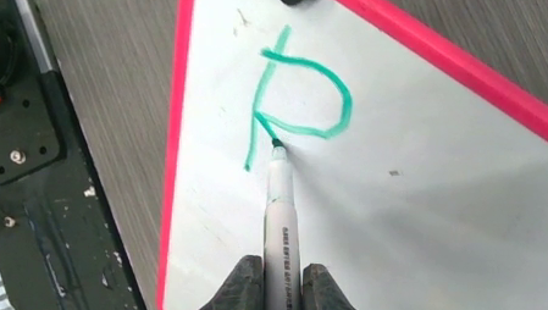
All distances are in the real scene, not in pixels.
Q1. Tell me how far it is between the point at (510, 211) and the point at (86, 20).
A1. About 38.3 centimetres.

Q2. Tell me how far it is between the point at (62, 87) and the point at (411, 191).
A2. About 35.6 centimetres.

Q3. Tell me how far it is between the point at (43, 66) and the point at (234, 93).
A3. About 30.6 centimetres.

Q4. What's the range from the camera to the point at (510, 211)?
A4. About 13.4 centimetres.

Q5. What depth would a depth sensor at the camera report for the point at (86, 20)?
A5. About 43.2 centimetres.

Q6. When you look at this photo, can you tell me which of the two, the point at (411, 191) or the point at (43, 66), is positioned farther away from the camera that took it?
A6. The point at (43, 66).

